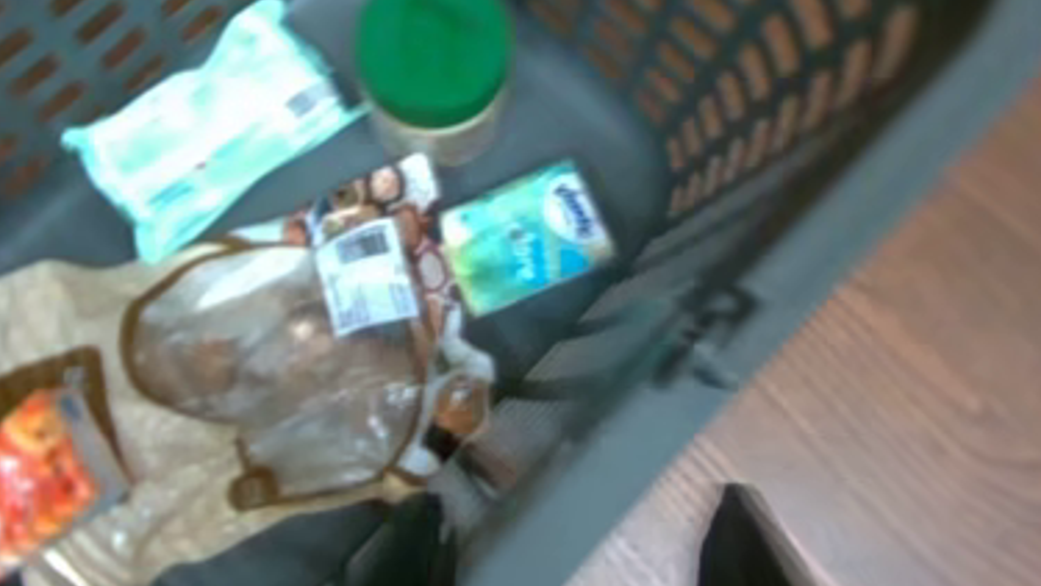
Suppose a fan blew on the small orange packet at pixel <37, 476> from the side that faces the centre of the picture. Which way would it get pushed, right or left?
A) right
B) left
B

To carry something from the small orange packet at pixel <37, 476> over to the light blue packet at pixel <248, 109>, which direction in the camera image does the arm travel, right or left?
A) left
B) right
B

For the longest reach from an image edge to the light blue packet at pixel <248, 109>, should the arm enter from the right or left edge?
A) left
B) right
B

